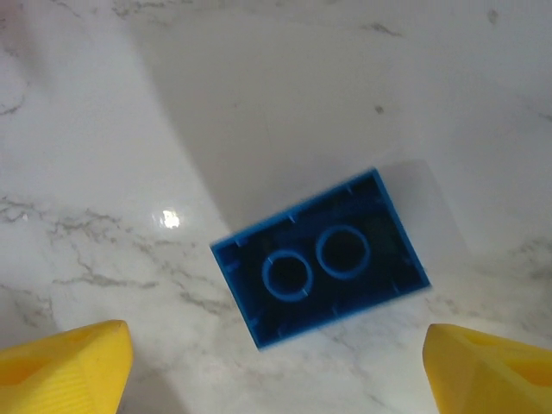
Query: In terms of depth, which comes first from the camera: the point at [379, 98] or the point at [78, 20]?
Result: the point at [379, 98]
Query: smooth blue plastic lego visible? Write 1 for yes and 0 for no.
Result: 1
